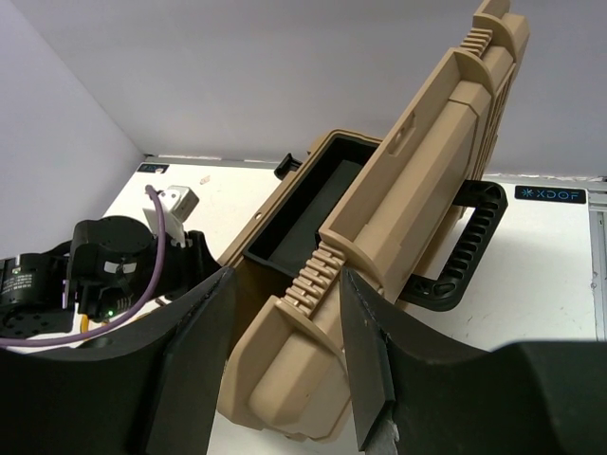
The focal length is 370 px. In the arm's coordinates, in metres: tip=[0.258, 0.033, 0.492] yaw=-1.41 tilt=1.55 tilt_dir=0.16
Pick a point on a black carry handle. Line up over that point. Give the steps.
Black carry handle: at (441, 294)
Spot straight below the gripper: (394, 447)
Error right in the picture: about 0.078 m
Error up in the picture: about 0.080 m
Picture right, in the arm's axes = (cos(yaw), sin(yaw)) = (cos(-1.41), sin(-1.41)) = (0.160, -0.987)
Picture up, in the arm's axes = (-sin(yaw), cos(yaw)) = (0.987, 0.160)
Move = error right * picture right + error up * picture up = 0.078 * (0.160, -0.987) + 0.080 * (0.987, 0.160) = (0.091, -0.064) m
Goal = tip + move = (0.258, 0.033) + (0.091, -0.064) = (0.349, -0.031) m
Distance to move = sqrt(0.091^2 + (-0.064)^2) = 0.111 m
Lined up before moving (within 0.02 m)? 0.111 >= 0.02, so no
